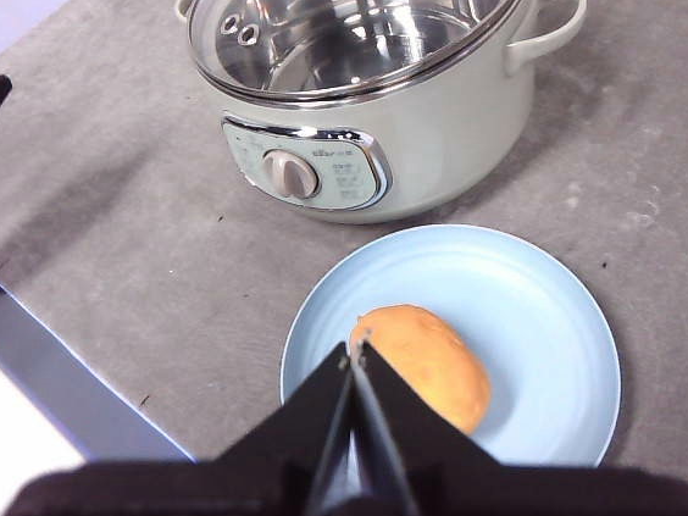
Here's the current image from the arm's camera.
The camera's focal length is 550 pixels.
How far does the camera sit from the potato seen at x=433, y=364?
30 cm
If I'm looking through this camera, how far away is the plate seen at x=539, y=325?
35 cm
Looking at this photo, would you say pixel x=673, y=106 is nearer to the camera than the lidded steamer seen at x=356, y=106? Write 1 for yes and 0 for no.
0
